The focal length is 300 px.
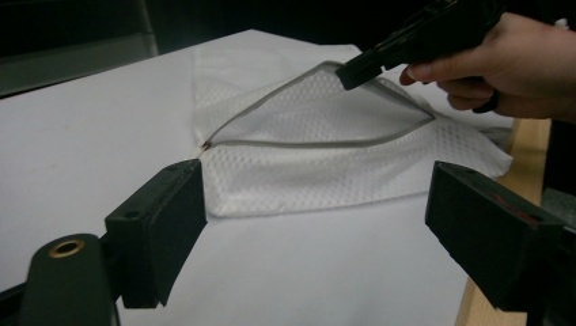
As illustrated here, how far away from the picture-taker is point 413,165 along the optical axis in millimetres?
267

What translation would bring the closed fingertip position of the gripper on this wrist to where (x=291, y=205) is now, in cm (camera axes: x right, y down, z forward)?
(-0.7, 2.5, 11.0)

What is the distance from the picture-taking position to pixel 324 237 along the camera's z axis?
0.670 feet

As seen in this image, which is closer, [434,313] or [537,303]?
[537,303]

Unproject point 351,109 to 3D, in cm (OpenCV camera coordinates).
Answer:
(6.4, -5.5, 30.1)

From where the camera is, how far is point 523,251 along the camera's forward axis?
6.4cm

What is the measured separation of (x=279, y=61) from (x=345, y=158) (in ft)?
0.86

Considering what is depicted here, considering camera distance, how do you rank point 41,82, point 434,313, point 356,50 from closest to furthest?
point 434,313, point 356,50, point 41,82

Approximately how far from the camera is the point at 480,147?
28.3 cm

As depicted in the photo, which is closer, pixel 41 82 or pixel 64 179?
pixel 64 179

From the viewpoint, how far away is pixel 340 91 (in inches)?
11.76

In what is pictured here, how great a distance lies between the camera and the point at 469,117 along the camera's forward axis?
0.34 metres

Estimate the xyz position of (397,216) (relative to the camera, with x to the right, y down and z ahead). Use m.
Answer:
(0.082, 0.040, 0.221)

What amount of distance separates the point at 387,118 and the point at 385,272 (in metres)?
0.17

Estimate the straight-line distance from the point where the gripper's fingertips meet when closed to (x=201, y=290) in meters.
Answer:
0.11

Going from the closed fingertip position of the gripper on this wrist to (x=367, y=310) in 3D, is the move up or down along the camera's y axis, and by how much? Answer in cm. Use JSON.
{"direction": "down", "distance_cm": 7.5}

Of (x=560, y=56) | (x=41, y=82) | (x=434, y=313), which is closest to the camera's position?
(x=434, y=313)

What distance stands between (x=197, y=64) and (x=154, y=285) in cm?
42.8

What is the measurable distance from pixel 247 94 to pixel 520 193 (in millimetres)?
280

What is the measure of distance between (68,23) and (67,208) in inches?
62.81

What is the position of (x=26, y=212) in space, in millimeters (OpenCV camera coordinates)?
(-191, 36, 213)

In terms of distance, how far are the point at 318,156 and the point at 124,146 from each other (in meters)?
0.19

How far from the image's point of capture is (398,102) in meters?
0.31

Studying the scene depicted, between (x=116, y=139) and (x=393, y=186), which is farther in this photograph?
(x=116, y=139)

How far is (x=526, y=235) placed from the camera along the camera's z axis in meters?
0.06

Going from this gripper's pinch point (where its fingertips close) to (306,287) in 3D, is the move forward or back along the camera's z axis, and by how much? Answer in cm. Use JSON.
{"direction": "forward", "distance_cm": 6.1}

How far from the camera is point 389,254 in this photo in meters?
0.19
